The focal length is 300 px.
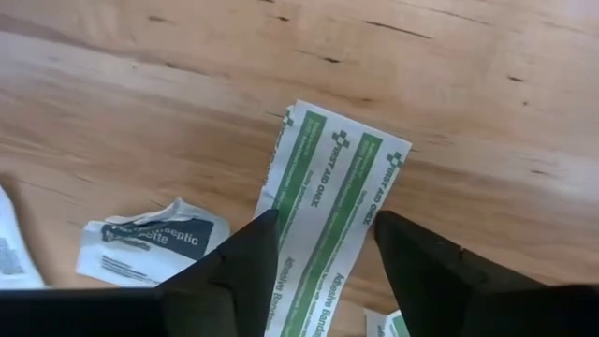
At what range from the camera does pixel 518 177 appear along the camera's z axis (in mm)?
85

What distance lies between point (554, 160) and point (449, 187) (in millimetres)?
29

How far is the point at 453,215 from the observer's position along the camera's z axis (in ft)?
0.290

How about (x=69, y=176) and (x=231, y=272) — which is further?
(x=69, y=176)

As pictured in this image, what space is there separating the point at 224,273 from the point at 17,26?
0.081m

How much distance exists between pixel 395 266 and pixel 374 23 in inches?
2.64

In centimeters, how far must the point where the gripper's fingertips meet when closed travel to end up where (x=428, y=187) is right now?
3.6

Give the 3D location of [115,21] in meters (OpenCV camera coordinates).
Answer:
(-0.048, -0.037, 0.075)

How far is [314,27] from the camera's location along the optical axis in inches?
2.93

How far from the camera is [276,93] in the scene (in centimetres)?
7.8

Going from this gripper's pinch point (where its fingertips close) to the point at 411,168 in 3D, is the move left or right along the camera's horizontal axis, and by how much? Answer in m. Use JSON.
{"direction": "right", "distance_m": 0.019}

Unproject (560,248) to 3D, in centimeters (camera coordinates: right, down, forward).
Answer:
(7.7, 2.4, 9.1)

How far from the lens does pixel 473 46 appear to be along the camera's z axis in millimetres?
75

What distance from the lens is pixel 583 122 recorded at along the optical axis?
0.080m

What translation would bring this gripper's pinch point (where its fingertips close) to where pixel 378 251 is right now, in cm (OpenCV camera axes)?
(1.2, 0.7, -1.5)

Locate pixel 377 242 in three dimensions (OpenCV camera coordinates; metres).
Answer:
(0.023, 0.024, 0.100)

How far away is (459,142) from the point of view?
0.270 ft

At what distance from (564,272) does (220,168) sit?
4.28 inches

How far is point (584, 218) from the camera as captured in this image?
8.8cm

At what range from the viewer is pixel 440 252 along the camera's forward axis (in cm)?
7.2

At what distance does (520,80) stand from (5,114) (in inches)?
5.40

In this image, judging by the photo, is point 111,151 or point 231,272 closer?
point 231,272

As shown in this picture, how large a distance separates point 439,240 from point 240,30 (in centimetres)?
7.4
